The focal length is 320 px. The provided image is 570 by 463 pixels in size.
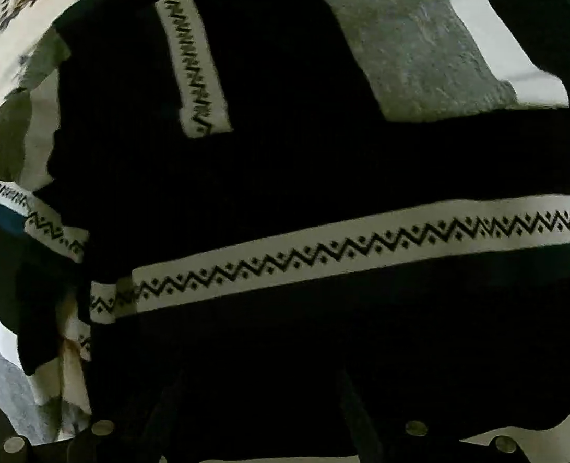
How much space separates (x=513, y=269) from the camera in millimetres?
131

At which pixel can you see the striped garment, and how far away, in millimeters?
[313, 178], 154 millimeters

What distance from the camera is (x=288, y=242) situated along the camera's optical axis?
0.154 metres

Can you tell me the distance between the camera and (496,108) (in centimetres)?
14.1

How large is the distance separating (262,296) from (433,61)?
6.30 inches

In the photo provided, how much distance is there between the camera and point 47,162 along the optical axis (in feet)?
0.575

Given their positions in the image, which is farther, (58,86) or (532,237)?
(58,86)

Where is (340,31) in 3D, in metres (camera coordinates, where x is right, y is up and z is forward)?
(0.033, 0.116, 0.158)

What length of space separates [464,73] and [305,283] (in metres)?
0.148

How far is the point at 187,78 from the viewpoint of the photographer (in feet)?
0.559

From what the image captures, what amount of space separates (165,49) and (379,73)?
13.0 centimetres

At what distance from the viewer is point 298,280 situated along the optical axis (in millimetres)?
151

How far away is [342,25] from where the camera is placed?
0.519 ft

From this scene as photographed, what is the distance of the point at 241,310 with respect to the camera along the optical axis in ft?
0.507

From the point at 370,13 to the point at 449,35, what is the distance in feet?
0.159

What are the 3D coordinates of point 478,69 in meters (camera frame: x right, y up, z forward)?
(0.112, 0.098, 0.145)
